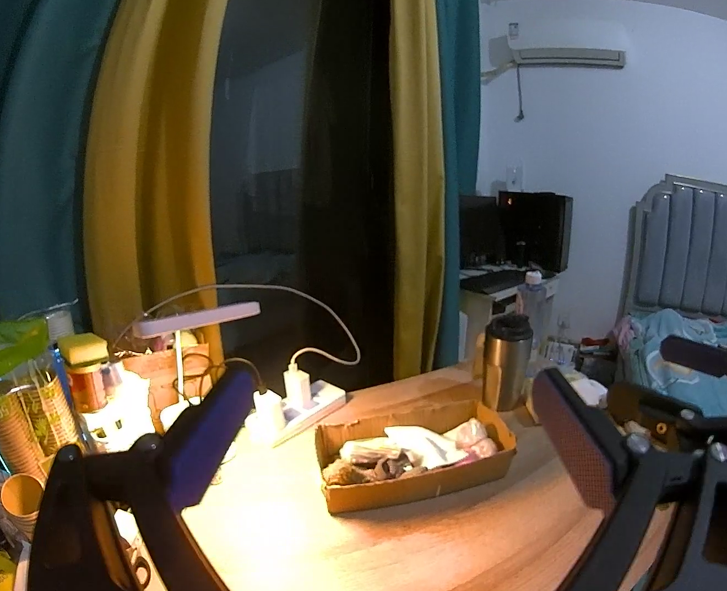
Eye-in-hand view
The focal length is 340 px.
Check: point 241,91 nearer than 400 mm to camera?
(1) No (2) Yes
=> 1
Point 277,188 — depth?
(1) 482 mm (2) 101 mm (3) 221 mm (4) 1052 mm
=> 4
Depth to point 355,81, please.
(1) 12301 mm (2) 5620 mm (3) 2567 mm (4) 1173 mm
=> 4
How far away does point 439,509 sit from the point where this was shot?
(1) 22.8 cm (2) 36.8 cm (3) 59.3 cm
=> 2
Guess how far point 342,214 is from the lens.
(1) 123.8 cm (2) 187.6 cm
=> 1
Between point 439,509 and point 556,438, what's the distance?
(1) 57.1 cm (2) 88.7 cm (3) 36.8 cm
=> 3
